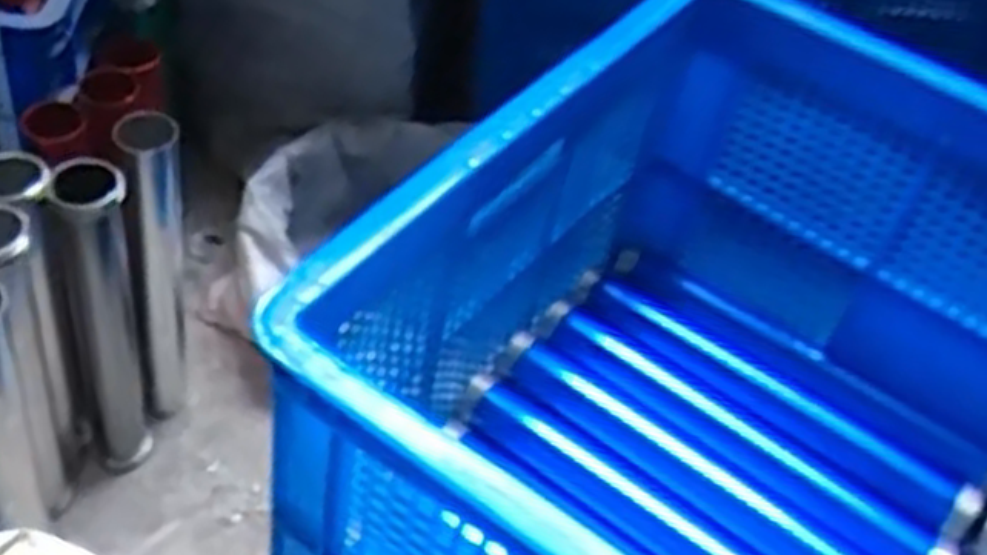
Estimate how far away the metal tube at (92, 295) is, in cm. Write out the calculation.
Edge pixels: (79, 156), (131, 469)
True span ≈ 28.0 cm
Span in pixels = sqrt((131 - 79)^2 + (469 - 156)^2) = 317 px
Focal length ≈ 1150 px
Depth = focal length * true span / span in pixels = 1150 * 28.0 / 317 = 101.6 cm
